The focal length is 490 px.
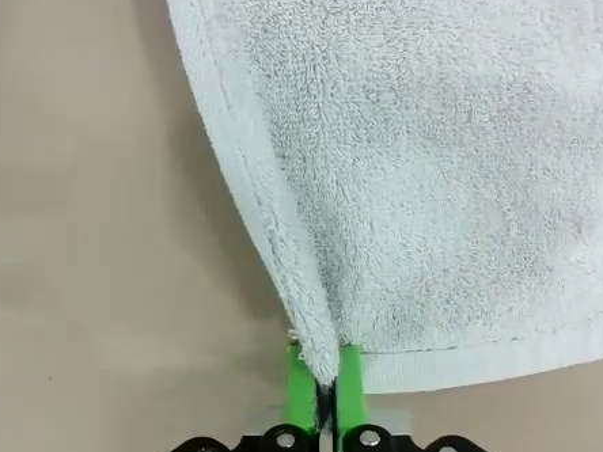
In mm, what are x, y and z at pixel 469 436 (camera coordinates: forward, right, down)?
(169, 64, 80)

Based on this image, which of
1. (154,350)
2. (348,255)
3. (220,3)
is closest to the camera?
(220,3)

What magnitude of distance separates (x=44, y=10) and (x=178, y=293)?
0.307 ft

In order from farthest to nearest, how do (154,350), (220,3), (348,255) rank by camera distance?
1. (154,350)
2. (348,255)
3. (220,3)

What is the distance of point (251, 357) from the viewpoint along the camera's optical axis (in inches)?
6.03

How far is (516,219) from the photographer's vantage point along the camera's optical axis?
0.128 meters

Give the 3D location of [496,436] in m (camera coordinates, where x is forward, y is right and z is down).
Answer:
(0.170, 0.076, 0.082)

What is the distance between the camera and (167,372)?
154mm

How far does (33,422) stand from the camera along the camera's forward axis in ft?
0.530

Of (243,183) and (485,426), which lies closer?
(243,183)

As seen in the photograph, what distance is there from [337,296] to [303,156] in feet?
0.131

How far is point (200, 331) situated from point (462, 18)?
118 millimetres

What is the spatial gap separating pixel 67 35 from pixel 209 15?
0.143ft

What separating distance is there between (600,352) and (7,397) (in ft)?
0.724

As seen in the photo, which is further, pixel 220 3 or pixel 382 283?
pixel 382 283

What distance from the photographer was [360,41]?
11.3 centimetres

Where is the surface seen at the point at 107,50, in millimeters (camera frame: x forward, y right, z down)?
(121, -52, -48)

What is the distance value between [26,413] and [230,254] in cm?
10.8

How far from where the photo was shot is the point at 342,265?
0.131 metres

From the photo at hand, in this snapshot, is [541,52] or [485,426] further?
[485,426]

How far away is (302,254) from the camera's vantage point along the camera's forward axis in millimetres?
128

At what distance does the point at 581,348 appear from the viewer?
0.147 metres

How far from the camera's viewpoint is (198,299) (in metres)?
0.146
